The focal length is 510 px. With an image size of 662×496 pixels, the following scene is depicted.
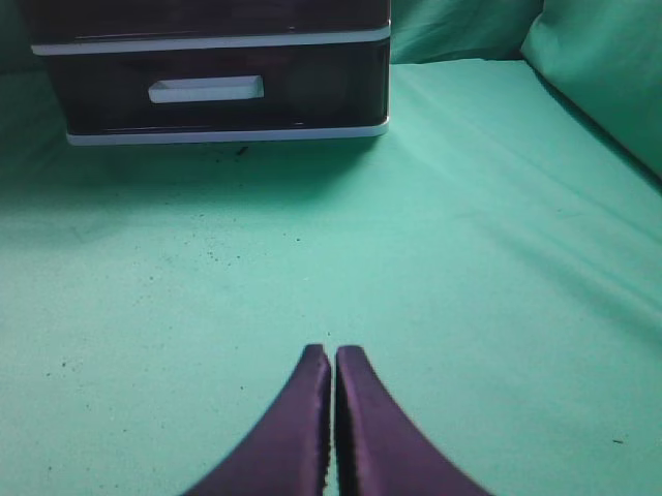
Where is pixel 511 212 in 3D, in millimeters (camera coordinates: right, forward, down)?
(132, 378, -13)

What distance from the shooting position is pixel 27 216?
430mm

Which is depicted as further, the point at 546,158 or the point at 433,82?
the point at 433,82

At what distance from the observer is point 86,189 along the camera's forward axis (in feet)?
1.510

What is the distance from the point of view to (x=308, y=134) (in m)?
0.497

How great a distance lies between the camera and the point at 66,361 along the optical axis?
0.298 m

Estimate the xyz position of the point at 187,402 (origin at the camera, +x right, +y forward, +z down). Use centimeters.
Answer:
(-7.6, 26.8, 9.1)

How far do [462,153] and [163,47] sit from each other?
11.17 inches

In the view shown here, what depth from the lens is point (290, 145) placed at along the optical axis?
0.498m

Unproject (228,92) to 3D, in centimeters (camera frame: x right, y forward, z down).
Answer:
(-9.3, 45.2, -12.2)

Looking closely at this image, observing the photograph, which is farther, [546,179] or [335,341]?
[546,179]

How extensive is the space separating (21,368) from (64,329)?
32 millimetres

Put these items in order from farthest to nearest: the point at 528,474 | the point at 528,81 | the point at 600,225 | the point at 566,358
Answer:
the point at 528,81, the point at 600,225, the point at 566,358, the point at 528,474

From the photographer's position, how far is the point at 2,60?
2.362 ft

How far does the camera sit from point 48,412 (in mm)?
270

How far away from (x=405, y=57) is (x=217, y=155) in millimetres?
289

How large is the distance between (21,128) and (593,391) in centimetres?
61.8

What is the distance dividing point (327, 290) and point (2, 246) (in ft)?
0.865

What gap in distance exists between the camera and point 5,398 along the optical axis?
28.0 cm

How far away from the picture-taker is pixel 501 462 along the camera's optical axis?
22.9 cm

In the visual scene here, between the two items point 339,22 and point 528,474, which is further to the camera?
point 339,22

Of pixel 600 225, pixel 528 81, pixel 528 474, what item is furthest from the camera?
pixel 528 81

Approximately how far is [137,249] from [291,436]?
1.096 feet
